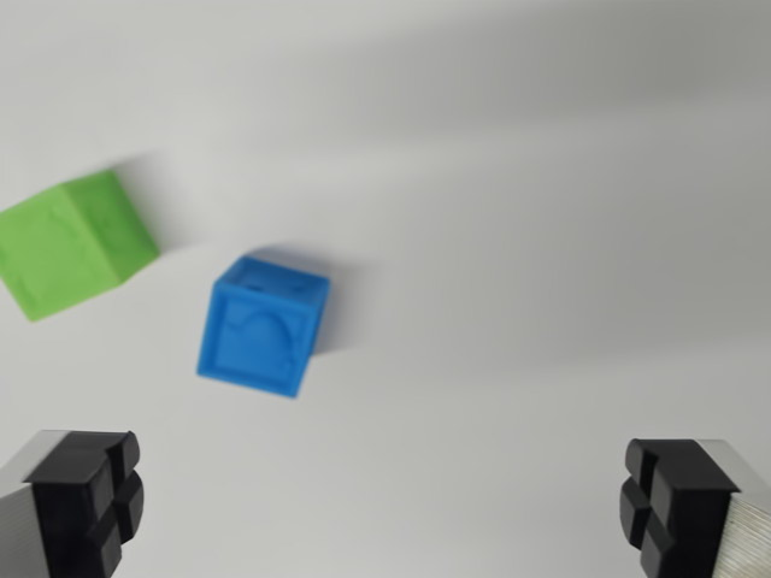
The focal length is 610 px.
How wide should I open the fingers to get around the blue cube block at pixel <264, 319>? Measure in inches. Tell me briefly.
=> Approximately 2.2 inches.
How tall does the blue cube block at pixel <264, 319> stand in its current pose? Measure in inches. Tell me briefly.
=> It stands 2.0 inches high.
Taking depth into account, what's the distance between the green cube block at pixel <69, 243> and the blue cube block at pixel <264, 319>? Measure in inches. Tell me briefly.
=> I get 4.0 inches.
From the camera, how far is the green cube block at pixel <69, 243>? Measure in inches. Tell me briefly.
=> 11.9 inches or so.
